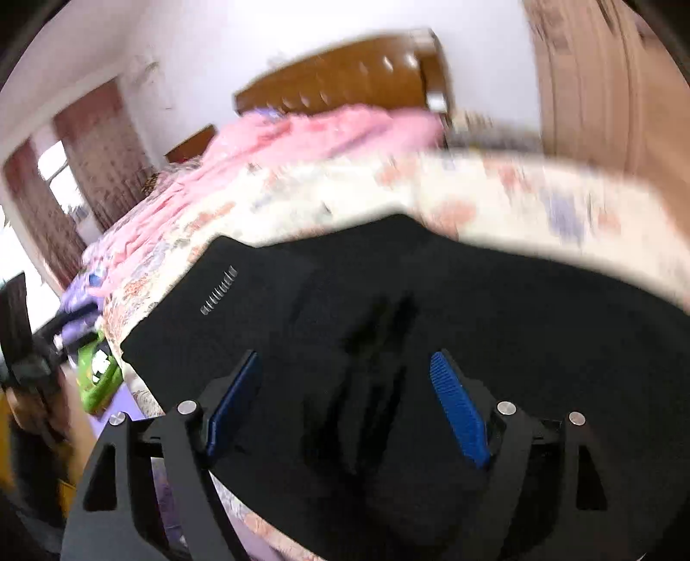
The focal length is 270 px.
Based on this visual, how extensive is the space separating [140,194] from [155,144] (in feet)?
2.84

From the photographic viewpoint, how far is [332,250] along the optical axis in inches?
11.57

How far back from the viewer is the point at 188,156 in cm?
277.8

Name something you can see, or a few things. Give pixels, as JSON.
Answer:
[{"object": "small green packet", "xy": [99, 370]}]

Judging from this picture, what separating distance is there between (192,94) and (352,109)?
2.25 m

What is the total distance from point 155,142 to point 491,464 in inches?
185.11

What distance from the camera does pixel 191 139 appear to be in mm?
2542

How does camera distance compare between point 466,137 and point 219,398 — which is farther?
point 466,137

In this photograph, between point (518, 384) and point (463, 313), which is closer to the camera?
point (518, 384)

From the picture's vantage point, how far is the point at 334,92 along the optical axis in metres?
1.48

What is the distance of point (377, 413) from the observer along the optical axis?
0.16 m

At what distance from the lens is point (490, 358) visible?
0.16 meters

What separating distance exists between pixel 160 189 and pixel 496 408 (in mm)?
3740

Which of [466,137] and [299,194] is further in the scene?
[466,137]

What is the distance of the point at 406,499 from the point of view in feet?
0.39

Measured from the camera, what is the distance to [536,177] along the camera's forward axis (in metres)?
0.32

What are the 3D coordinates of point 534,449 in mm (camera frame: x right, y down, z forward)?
(55, 49, 53)

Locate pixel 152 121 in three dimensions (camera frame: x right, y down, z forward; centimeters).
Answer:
(-287.2, -241.5, 252.8)
